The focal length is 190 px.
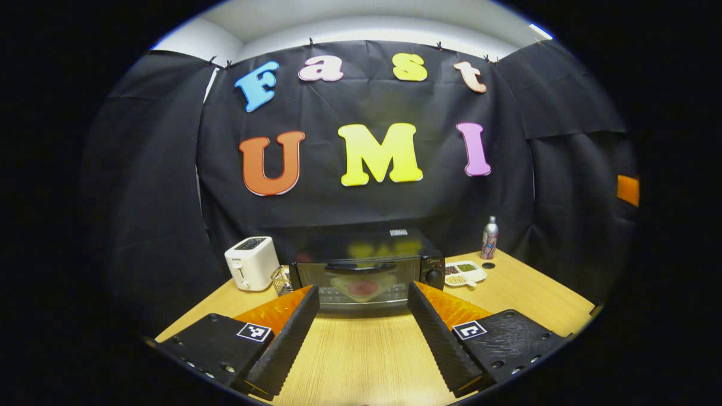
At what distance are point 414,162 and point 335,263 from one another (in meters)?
0.58

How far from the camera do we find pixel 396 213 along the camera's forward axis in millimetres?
752

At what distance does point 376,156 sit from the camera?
0.74m

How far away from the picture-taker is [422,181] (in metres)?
0.75

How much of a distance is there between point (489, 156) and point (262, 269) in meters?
1.04

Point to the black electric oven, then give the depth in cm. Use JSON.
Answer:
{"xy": [366, 267], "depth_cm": 33.2}

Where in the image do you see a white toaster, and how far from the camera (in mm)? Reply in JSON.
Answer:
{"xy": [252, 262], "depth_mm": 469}

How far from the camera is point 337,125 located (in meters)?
0.75

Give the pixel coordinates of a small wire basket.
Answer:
(281,280)

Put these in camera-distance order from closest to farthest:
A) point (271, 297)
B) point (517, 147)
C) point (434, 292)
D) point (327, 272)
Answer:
point (434, 292), point (327, 272), point (271, 297), point (517, 147)

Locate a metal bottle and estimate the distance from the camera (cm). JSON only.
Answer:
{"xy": [489, 237], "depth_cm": 53.6}

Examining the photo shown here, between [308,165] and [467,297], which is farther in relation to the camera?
[308,165]

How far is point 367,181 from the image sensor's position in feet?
2.47

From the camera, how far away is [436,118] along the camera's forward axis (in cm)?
73.4

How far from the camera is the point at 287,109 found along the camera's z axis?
2.389ft

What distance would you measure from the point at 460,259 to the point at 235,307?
30.00 inches

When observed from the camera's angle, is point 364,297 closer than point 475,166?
Yes

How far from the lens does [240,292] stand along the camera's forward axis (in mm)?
459

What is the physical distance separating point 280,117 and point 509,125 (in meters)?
1.11

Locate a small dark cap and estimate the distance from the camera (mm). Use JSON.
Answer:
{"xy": [488, 265], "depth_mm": 515}

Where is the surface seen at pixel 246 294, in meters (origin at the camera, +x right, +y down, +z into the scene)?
(-0.365, 0.328, 0.453)

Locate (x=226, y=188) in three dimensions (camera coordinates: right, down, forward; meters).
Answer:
(-0.612, -0.079, 0.706)

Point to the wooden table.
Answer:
[366, 356]
